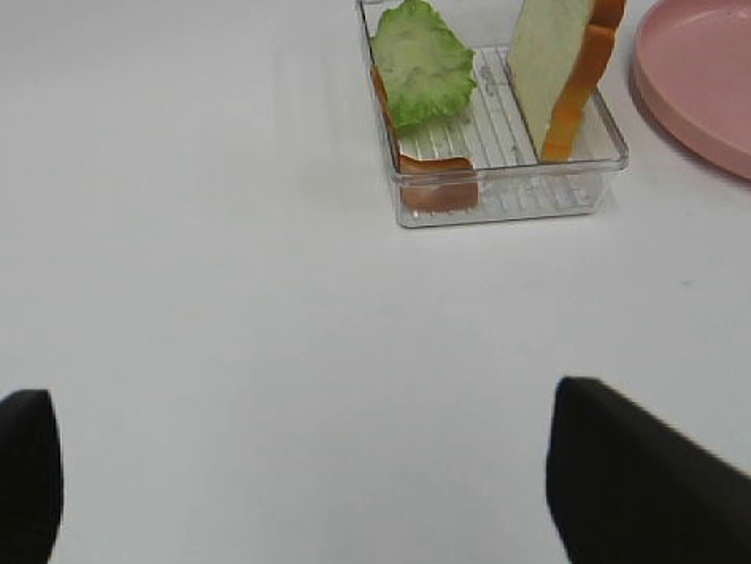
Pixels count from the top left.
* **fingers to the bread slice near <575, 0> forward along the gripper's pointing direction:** 36cm
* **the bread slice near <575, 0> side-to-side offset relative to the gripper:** Right: 16cm
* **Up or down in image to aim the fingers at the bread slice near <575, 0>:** Up
